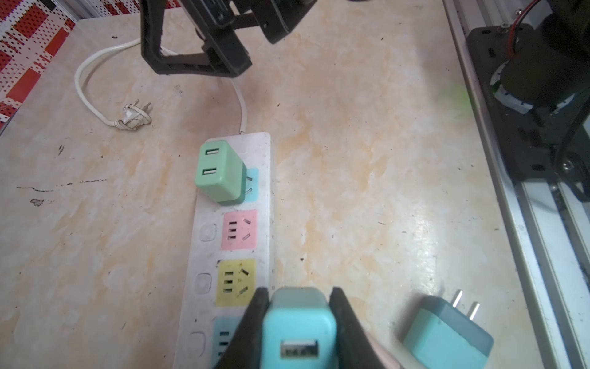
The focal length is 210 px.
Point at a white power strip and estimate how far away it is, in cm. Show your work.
Position in the image: (232, 241)
Endpoints: (190, 246), (274, 258)
Span in pixels = √((274 - 190)² + (258 - 246)²) = 85 px
Actual span ≈ 8.0 cm
Distance from the camera = focal length · actual span / span in pixels = 210 · 8.0 / 85 = 19.8 cm
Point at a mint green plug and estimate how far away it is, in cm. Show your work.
Position in the image: (220, 178)
Endpoints: (219, 203), (221, 140)
Span in pixels = √((221 - 219)² + (203 - 140)²) = 63 px
Actual span ≈ 5.3 cm
Distance from the camera = focal length · actual span / span in pixels = 210 · 5.3 / 63 = 17.7 cm
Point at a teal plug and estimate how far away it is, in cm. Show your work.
Position in the image: (300, 320)
Endpoints: (262, 328), (336, 328)
Span in pixels = 336 - 262 = 74 px
Actual span ≈ 2.5 cm
Distance from the camera = focal length · actual span / span in pixels = 210 · 2.5 / 74 = 7.1 cm
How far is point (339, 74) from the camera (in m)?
0.288
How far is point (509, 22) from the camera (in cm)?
27.7
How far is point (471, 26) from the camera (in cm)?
28.4
